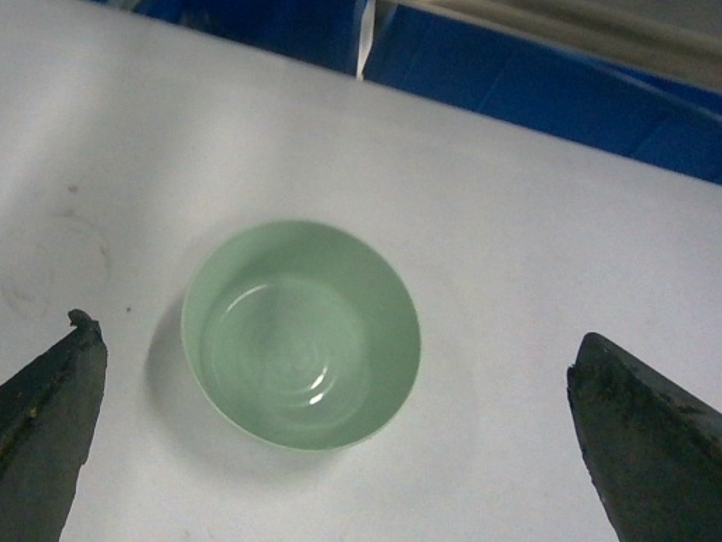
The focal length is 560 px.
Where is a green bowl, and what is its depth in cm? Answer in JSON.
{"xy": [300, 332], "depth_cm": 31.8}
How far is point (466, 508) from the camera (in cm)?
28.3
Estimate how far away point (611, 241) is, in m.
0.410
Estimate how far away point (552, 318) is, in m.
0.359
